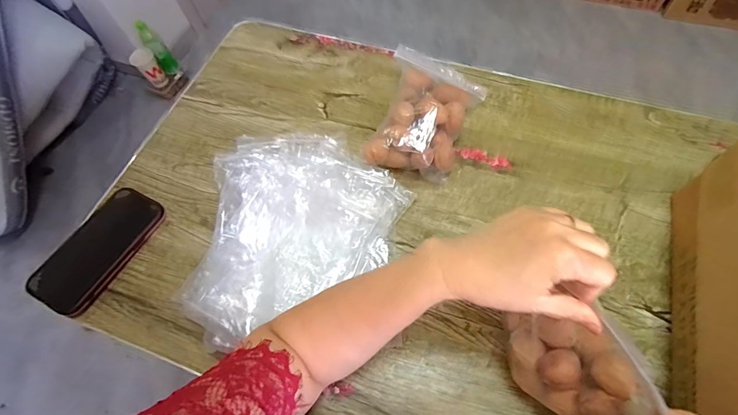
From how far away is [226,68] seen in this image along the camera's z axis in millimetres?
632

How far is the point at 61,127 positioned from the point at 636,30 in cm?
208.1

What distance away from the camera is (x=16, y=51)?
1.080 meters

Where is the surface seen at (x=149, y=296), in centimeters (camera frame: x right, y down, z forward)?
(-26.3, 10.7, 47.8)

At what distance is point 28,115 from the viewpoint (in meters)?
1.210

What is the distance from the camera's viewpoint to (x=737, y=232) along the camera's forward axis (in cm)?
34.1

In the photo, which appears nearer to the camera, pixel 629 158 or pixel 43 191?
pixel 629 158

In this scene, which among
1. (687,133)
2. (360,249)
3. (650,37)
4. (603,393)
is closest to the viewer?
(603,393)

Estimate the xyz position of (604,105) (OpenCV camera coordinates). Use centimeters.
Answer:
(34.3, -14.8, 55.6)

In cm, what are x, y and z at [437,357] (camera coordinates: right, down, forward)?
(7.5, 16.5, 42.6)

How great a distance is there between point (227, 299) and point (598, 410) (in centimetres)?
38.0

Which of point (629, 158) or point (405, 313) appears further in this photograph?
point (629, 158)

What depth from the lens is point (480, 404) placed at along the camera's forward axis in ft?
1.324

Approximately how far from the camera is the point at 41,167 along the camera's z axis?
1321 millimetres

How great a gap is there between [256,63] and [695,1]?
1.657 metres

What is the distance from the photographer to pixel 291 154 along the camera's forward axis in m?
0.525

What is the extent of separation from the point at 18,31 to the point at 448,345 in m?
1.344

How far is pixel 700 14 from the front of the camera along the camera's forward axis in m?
1.411

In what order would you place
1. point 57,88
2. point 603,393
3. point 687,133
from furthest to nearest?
point 57,88 → point 687,133 → point 603,393

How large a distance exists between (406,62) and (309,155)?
18.9 centimetres

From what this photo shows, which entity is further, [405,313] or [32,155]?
[32,155]

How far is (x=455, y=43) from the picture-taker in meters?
1.502

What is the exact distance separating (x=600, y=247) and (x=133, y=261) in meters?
0.514
